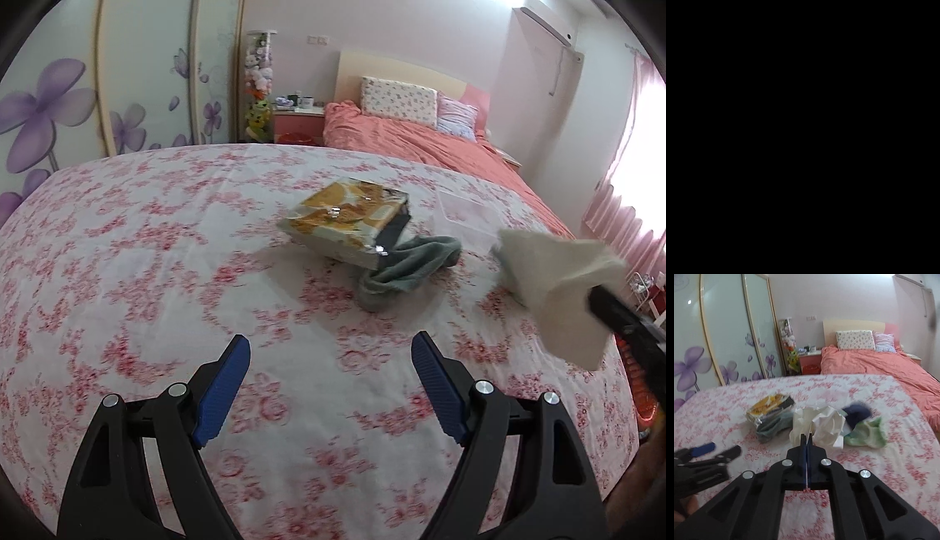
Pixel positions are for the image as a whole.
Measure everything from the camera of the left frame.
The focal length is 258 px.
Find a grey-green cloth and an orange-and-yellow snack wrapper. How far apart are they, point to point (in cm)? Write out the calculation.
Grey-green cloth: pixel (406, 272), depth ≈ 17.9 cm
Orange-and-yellow snack wrapper: pixel (348, 216), depth ≈ 21.3 cm
Difference in the image plane ≈ 6.1 cm
Depth difference = 21.3 − 17.9 = 3.4 cm
Total distance = √(difference in the image plane² + depth difference²) = √(6.1² + 3.4²) = 7.0 cm
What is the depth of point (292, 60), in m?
1.648
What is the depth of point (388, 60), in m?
1.604
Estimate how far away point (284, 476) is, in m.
0.102
